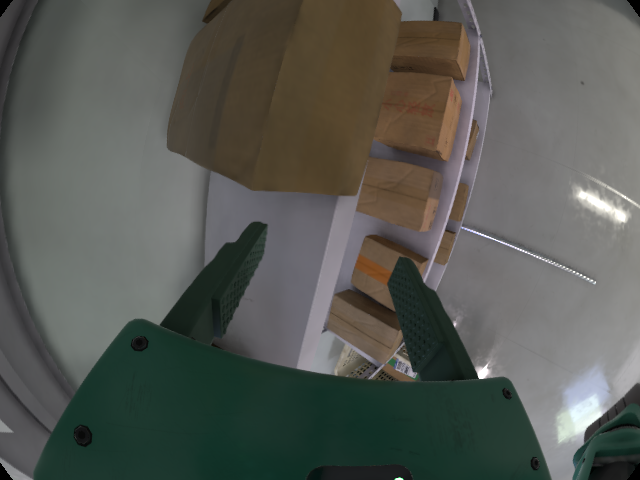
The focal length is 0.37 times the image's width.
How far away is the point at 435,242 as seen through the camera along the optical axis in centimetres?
59.7

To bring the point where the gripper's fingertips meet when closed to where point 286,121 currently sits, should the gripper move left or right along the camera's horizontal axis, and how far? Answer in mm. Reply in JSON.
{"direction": "left", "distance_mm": 25}

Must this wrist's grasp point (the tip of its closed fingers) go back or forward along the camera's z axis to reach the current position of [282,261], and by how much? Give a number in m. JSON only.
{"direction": "forward", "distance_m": 0.118}

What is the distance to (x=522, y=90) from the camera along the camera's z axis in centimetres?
60.1

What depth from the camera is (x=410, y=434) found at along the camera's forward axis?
3.3 centimetres

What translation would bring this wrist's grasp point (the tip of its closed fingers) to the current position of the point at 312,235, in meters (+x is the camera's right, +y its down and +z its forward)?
(-0.014, -0.012, 0.082)

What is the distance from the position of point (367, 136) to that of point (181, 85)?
0.898 feet

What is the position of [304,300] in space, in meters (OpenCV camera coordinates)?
(-0.017, 0.065, 0.245)

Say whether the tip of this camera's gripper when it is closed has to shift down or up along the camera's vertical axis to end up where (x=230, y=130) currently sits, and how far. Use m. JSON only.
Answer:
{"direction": "up", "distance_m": 0.077}

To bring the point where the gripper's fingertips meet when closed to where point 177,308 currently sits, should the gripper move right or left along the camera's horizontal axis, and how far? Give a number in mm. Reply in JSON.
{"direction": "left", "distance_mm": 52}

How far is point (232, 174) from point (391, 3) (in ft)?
0.622

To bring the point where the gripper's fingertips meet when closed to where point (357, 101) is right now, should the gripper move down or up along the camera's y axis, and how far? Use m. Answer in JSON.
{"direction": "up", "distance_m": 0.102}

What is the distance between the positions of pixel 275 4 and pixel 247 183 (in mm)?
121

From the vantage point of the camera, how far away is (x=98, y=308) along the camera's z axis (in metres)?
0.307

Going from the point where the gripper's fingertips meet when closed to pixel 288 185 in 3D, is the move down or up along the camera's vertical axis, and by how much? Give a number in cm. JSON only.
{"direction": "up", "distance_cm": 3.9}

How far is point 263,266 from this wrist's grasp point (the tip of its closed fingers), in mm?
168

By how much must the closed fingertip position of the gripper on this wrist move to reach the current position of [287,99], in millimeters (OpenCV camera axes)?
(-24, -81, -40)

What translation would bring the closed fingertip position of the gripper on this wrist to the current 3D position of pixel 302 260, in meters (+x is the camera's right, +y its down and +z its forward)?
(-0.025, 0.013, 0.095)

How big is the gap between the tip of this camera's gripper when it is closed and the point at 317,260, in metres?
0.082

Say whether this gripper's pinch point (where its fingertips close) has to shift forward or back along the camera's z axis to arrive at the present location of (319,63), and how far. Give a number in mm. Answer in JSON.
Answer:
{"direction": "back", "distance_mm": 39}
